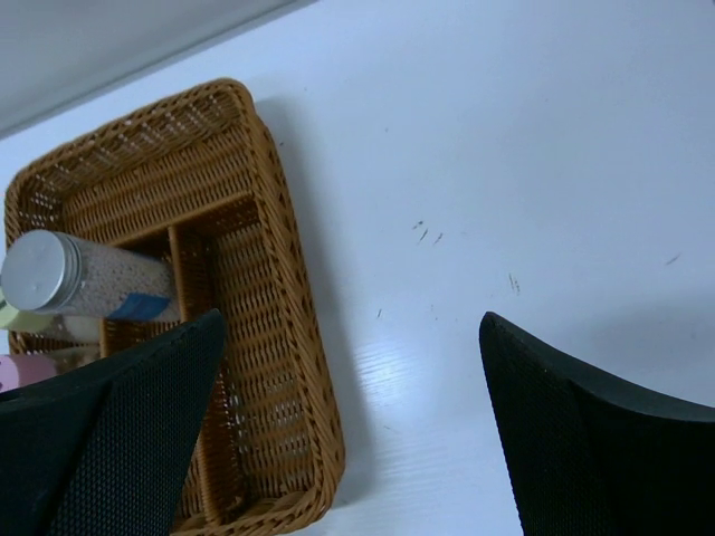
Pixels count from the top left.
Relative to the gripper, how far over to the left or right is the yellow cap? -> Roughly 11.0 inches to the left for the yellow cap.
how much further forward from the jaw tips to the yellow cap -> 4.3 inches from the fingertips.
Tell me the sideways offset of the silver-capped jar relative to the end effector. -> Approximately 8.1 inches to the left.
Would the hand remain short of the silver-capped jar following a 5 inches forward move along its axis? Answer yes or no. -> no
